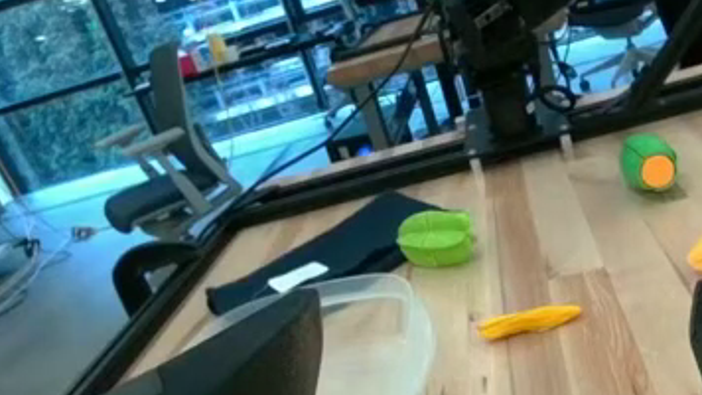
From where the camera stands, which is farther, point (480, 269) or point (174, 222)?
point (174, 222)

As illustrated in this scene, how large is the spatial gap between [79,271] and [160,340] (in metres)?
3.708

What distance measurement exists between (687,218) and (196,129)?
2705 millimetres

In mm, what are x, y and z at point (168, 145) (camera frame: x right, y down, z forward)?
(-782, -228, 2944)

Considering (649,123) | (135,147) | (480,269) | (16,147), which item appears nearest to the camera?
(480,269)

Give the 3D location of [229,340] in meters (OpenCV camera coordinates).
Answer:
(-0.015, 0.019, 0.086)

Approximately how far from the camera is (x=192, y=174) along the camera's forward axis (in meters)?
3.007

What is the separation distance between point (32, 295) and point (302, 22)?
7.445 ft

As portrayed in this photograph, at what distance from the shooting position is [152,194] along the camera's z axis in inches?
118.74

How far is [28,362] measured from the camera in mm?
3059

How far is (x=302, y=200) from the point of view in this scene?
32.16 inches

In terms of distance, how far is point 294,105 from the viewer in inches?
166.23

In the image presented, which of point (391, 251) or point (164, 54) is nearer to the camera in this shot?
point (391, 251)

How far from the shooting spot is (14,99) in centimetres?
459.9

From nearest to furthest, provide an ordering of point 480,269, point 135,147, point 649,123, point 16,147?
point 480,269, point 649,123, point 135,147, point 16,147

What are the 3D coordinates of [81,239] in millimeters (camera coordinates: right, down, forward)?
(-1701, 274, 4380)

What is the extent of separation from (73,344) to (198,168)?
97.4 cm

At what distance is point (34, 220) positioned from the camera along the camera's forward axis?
467.0cm

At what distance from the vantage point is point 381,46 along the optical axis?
2.190 meters

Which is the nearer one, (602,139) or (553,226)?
(553,226)

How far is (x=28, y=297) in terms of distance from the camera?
3.967 metres

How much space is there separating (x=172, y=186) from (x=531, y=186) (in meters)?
2.559

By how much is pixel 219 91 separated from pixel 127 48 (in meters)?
0.662
